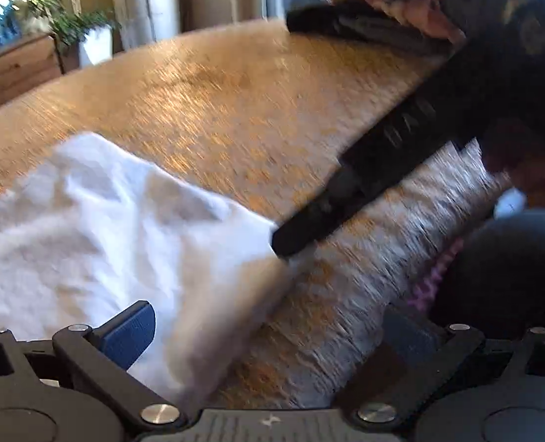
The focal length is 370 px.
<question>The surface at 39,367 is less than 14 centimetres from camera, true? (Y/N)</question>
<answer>Y</answer>
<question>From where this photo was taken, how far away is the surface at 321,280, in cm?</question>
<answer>19.2 centimetres</answer>
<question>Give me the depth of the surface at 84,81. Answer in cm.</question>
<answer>48.9 centimetres</answer>
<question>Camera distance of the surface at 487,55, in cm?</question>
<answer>10.1 centimetres</answer>
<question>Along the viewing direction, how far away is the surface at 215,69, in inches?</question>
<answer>18.3 inches</answer>
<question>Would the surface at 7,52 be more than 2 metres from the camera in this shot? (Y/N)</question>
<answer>N</answer>
